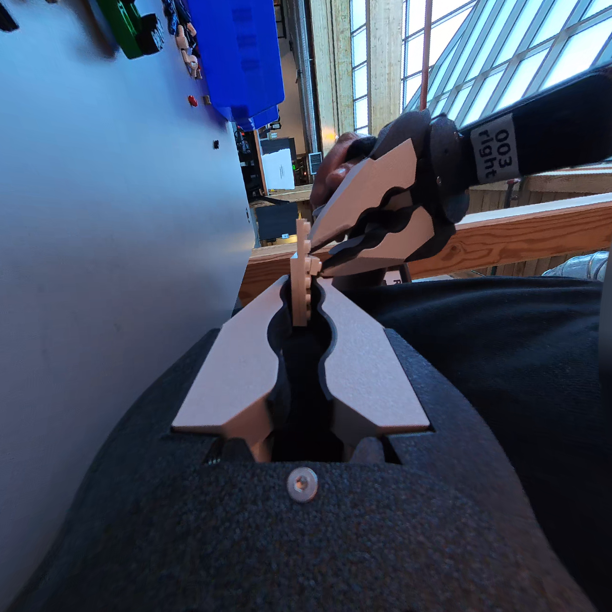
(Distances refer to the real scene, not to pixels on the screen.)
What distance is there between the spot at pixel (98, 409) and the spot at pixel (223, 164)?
Estimated: 0.379 metres.
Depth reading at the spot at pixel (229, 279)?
Depth: 0.288 metres.
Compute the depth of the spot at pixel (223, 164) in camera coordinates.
It's roughly 0.370 metres from the lens.
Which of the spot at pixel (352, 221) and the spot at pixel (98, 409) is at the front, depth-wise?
The spot at pixel (98, 409), by the look of it.
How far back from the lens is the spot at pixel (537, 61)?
Roughly 3.734 metres from the viewpoint.
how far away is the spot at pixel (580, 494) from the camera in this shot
Around 0.122 metres.
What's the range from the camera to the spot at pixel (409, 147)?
The camera is 0.160 metres from the spot at pixel (409, 147).
